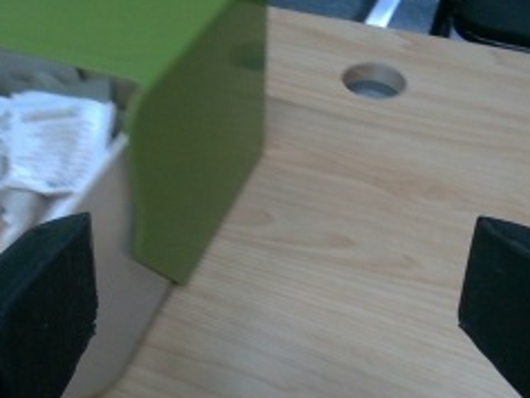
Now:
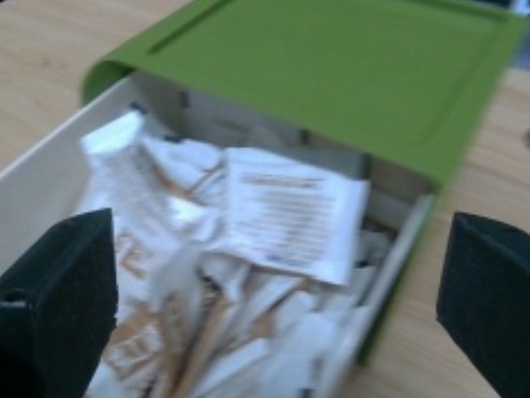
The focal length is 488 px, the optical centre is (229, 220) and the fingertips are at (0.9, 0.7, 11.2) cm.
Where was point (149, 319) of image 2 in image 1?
out of view
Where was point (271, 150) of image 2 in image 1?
[44, 90]
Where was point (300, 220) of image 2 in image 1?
[69, 146]
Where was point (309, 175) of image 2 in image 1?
[71, 105]
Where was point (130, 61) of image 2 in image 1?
out of view
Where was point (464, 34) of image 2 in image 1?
out of view
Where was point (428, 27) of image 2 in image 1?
out of view
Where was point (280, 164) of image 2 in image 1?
[52, 101]
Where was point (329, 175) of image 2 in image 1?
[86, 102]
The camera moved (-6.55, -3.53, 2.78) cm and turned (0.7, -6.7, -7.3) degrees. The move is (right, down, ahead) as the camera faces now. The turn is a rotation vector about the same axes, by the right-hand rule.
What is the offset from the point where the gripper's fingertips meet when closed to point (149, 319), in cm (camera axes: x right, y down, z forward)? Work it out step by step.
In image 1: out of view, so can't triangulate
Depth by eye ≈ 17.6 cm
Right of the camera = (x − centre x) × depth ÷ focal length = (149 − 229) × 17.6 ÷ 488 = -2.9 cm
Down from the camera = (y − centre y) × depth ÷ focal length = (319 − 220) × 17.6 ÷ 488 = 3.6 cm
From the fingertips = (right, down, depth) − fingertips = (-2.9, 3.6, 17.6) − (0.9, 0.7, 11.2) = (-3.8, 2.9, 6.4) cm
Between the fingers? no
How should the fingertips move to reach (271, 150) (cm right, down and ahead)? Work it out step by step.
In image 1: (44, 90)
Lens distortion: small
Without the rotation = (44, 90) rotated by (-0.7, 6.7, 7.3) degrees = (124, 83)
Shift in x = 124 − 271 = -147 px
Pixels from centre = 124 − 229 = -105 px
Depth = (focal length × move right − pixels from centre × move ahead) ÷ shift = (488 × (-6.55) − (-105) × 2.78) ÷ (-147) = (-3196.4 − (-291.9)) ÷ (-147) = -2904.5 ÷ (-147) = 19.8 cm
Right of the camera = (x − centre x) × depth ÷ focal length = (271 − 229) × 19.8 ÷ 488 = 1.7 cm
Down from the camera = (y − centre y) × depth ÷ focal length = (150 − 220) × 19.8 ÷ 488 = -2.8 cm
From the fingertips = (right, down, depth) − fingertips = (1.7, -2.8, 19.8) − (0.9, 0.7, 11.2) = (0.8, -3.5, 8.6) cm
Between the fingers? no
